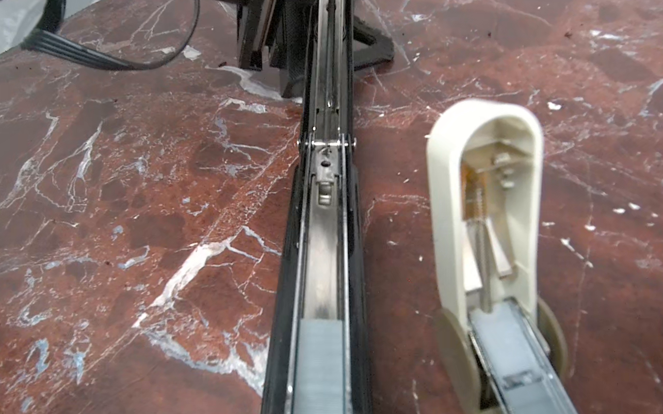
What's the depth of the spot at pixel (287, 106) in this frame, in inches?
9 in.
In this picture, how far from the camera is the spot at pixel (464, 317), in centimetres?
10 cm.
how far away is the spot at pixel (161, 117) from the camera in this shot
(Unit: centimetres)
24 cm.
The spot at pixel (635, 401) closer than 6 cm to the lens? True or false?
False.
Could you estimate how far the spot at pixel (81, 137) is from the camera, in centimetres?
24 cm.
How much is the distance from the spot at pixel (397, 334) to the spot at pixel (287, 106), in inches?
6 in.
